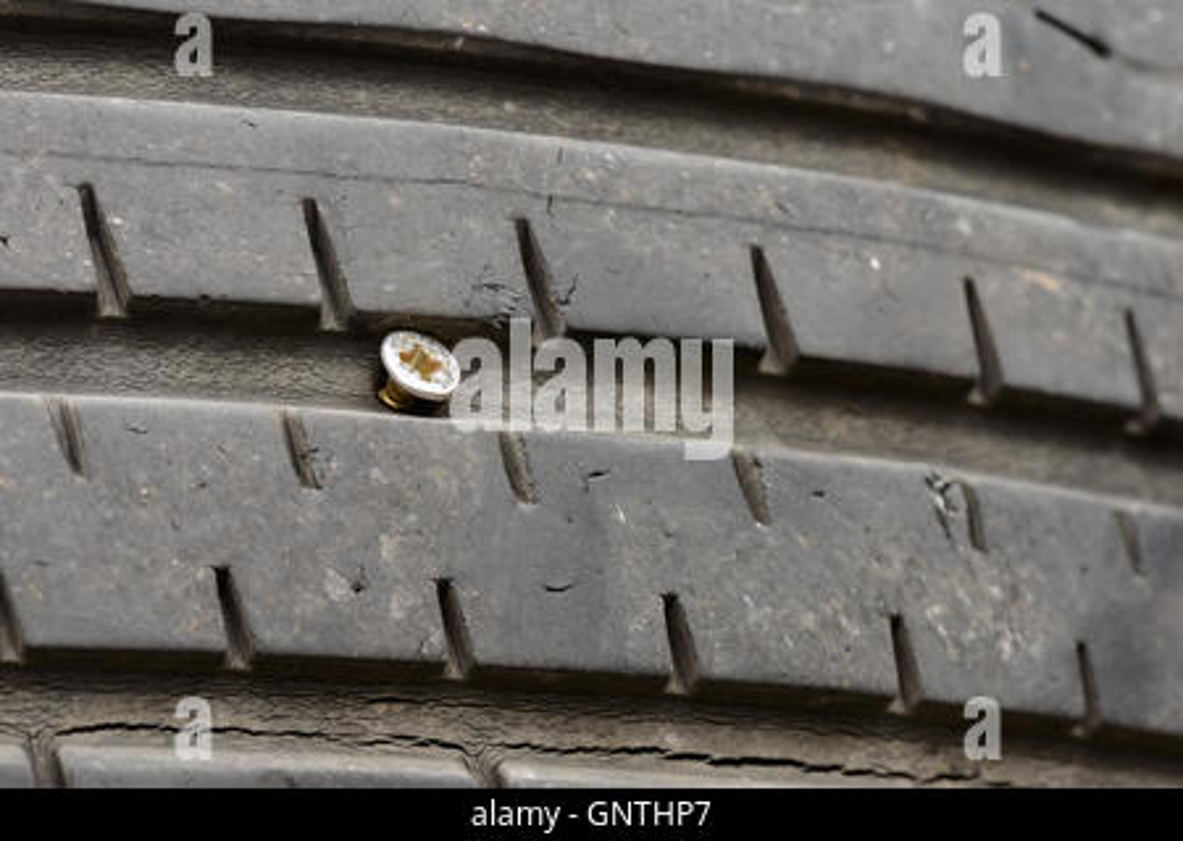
What is the distance between the camera and the tread groove at [103, 258]?

The z-distance from the camera to the tread groove at [103, 258] is 15.2 in.

Give me the range from the camera to the metal screw.

The metal screw sits 15.3 in from the camera.

please estimate depth for the surface at [274, 208]

In camera coordinates, the surface at [274, 208] has a depth of 15.4 in.

Quick one: depth of the surface at [503, 469]?

From the viewpoint of this photo, the surface at [503, 469] is 15.3 in away.

Depth of the surface at [776, 80] from the viewer?

The camera sees the surface at [776, 80] at a depth of 16.4 in.

What depth would a depth sensor at the camera report for the surface at [745, 427]?

The estimated depth of the surface at [745, 427] from the camera is 16.0 in.

